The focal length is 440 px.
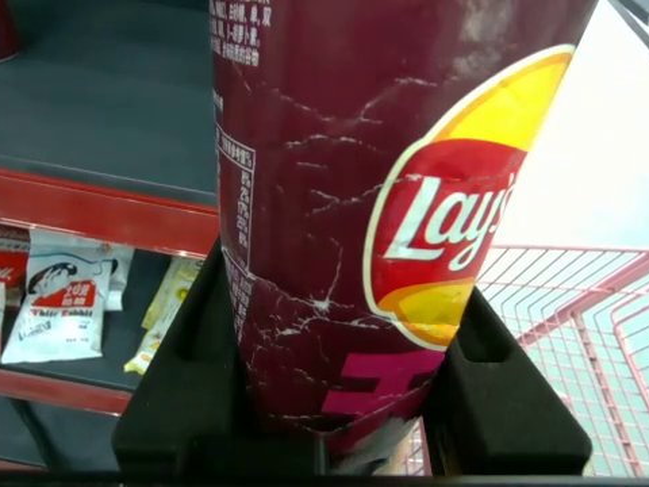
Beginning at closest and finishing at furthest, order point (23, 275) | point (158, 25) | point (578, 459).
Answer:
point (578, 459) → point (158, 25) → point (23, 275)

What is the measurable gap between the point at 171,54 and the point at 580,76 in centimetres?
290.4

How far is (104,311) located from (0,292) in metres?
0.15

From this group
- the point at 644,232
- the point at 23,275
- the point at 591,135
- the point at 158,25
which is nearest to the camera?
the point at 158,25

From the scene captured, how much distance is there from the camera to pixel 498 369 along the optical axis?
0.08 m

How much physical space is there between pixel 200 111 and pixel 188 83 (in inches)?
1.88

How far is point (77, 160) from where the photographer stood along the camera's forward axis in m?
0.30

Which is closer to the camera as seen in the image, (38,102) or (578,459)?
(578,459)

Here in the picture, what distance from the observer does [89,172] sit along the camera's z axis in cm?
29.1

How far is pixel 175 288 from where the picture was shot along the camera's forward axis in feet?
2.25

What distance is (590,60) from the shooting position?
2.86 metres

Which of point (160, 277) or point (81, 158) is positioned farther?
point (160, 277)

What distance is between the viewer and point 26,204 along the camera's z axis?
0.29 meters

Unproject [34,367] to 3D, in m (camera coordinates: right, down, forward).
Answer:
(-0.416, 0.178, 0.600)

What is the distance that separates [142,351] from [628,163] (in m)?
2.37

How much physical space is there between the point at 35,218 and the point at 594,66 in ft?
10.70

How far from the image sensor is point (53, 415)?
0.91 metres

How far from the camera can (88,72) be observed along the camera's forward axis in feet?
1.24

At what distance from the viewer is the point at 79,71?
0.38m

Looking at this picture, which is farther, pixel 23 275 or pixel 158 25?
pixel 23 275

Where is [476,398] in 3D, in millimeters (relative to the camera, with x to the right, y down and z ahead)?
(26, 27, 78)

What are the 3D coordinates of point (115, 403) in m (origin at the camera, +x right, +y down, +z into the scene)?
(-0.304, 0.233, 0.617)

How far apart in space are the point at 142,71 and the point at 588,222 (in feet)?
6.42
